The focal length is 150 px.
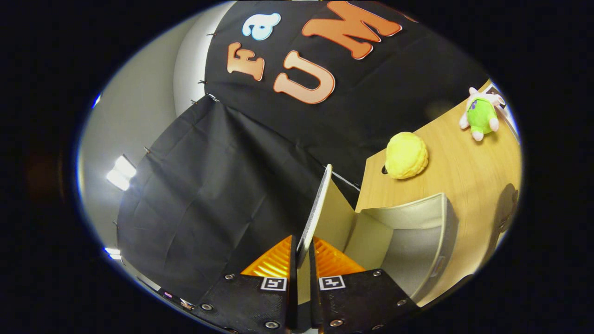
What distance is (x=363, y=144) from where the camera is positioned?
78.6cm

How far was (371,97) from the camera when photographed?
0.534m

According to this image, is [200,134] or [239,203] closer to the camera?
[239,203]

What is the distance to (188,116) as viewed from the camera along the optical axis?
954 millimetres

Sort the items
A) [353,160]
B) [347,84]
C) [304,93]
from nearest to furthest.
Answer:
[347,84], [304,93], [353,160]

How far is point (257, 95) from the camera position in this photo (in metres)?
0.841

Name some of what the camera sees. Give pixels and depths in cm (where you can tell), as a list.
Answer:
- light wooden table (468, 162)
- open grey-beige fabric storage box (417, 232): 25.1 cm
- round yellow knitted plush (407, 155): 35.5 cm

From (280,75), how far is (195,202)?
3.168 ft

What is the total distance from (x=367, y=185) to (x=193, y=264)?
3.652ft

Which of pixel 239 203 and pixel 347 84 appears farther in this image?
pixel 239 203

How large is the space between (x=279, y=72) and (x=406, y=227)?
0.901 m

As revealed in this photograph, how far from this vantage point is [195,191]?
0.780 m

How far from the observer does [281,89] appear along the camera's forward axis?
0.728 m

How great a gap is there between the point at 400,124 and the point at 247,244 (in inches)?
42.06

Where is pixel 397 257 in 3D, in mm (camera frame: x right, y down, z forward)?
(230, 231, 254)

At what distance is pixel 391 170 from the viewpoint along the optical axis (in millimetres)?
410

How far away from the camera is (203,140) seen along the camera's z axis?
0.921 metres

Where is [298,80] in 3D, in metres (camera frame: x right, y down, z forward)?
(-0.013, -0.534, 0.627)
